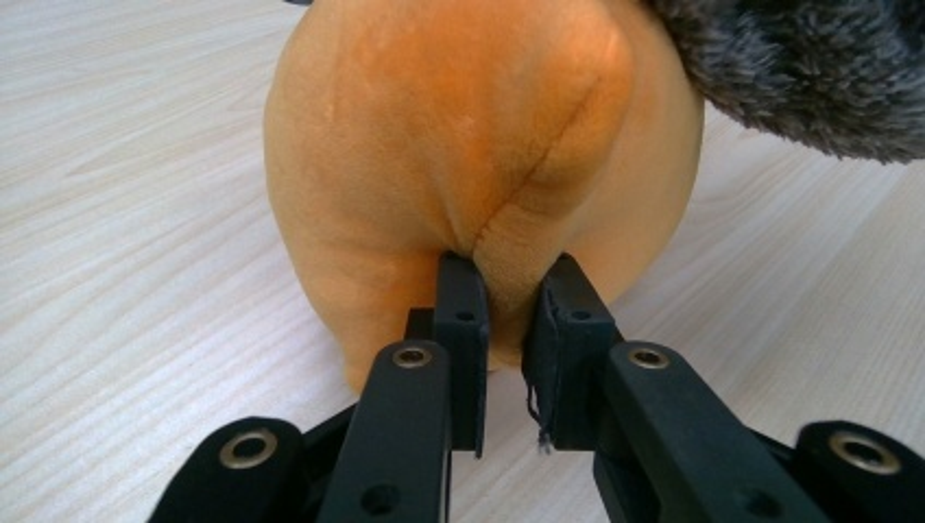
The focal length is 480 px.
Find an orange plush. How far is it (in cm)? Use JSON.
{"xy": [487, 123], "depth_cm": 6.9}
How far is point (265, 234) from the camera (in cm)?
19.3
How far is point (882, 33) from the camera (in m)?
0.086
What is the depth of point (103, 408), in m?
0.150
